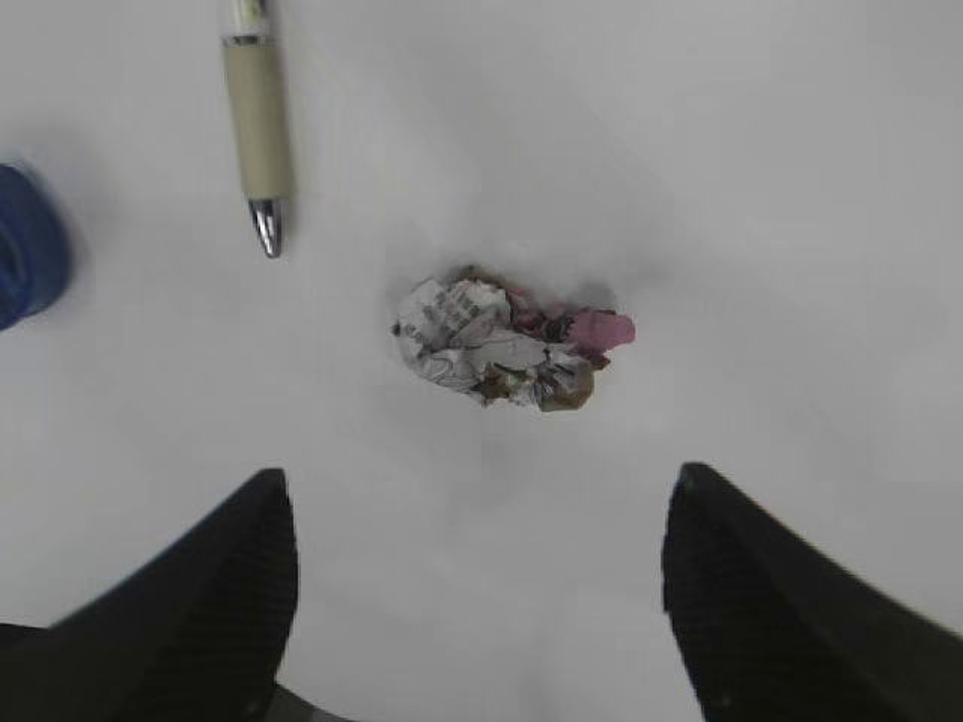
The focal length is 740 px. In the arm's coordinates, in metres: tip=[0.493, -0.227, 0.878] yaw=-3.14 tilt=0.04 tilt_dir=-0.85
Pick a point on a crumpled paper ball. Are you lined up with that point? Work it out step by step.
Crumpled paper ball: at (506, 342)
Going straight down, the gripper lands at: (479, 310)
Gap right in the picture ~ 0.007 m
Gap up in the picture ~ -0.007 m
Picture right, in the arm's axes = (cos(yaw), sin(yaw)) = (cos(-3.14), sin(-3.14)) = (-1.000, -0.002)
Picture up, in the arm's axes = (-sin(yaw), cos(yaw)) = (0.002, -1.000)
Move = gap right * picture right + gap up * picture up = 0.007 * (-1.000, -0.002) + (-0.007) * (0.002, -1.000) = (-0.007, 0.007) m
Goal = tip + move = (0.493, -0.227) + (-0.007, 0.007) = (0.486, -0.220) m
Length of the move = sqrt((-0.007)**2 + 0.007**2) = 0.010 m
Lined up (within 0.02 m)? 0.010 < 0.02, so yes
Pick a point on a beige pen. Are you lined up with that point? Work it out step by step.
Beige pen: at (253, 130)
Going straight down, the gripper lands at: (479, 310)
Gap right in the picture ~ -0.057 m
Gap up in the picture ~ 0.044 m
Picture right, in the arm's axes = (cos(yaw), sin(yaw)) = (cos(-3.14), sin(-3.14)) = (-1.000, -0.002)
Picture up, in the arm's axes = (-sin(yaw), cos(yaw)) = (0.002, -1.000)
Move = gap right * picture right + gap up * picture up = -0.057 * (-1.000, -0.002) + 0.044 * (0.002, -1.000) = (0.057, -0.044) m
Goal = tip + move = (0.493, -0.227) + (0.057, -0.044) = (0.550, -0.271) m
Length of the move = sqrt(0.057**2 + (-0.044)**2) = 0.072 m
Lined up (within 0.02 m)? 0.072 >= 0.02, so no
